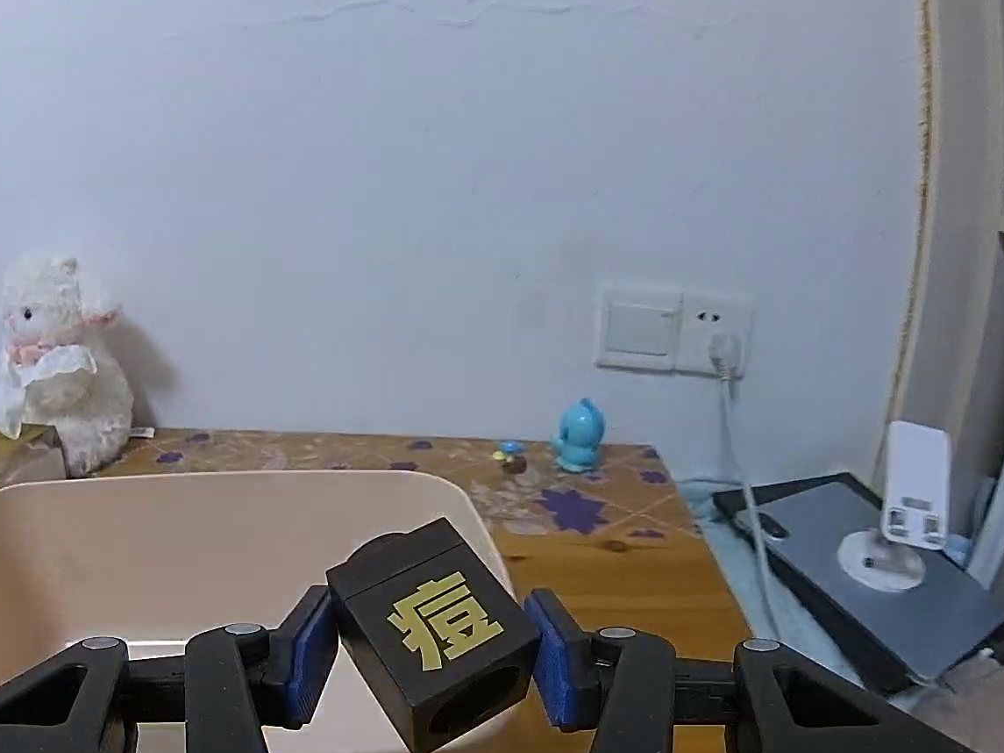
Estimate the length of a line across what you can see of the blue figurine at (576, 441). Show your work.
Actual size ≈ 7.2 cm
Endpoints: (569, 470), (587, 399)
Apparent size = sqrt((587 - 569)^2 + (470 - 399)^2) = 73 px
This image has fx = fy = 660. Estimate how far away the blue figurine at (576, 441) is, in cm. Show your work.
Distance from the camera = focal length * actual size / apparent size = 660 * 7.2 / 73 = 65.1 cm
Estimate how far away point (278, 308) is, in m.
0.666
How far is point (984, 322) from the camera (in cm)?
56.6
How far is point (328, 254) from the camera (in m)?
0.640
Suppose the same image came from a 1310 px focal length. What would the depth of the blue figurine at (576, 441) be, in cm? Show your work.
Distance from the camera = focal length * actual size / apparent size = 1310 * 7.2 / 73 = 129.2 cm
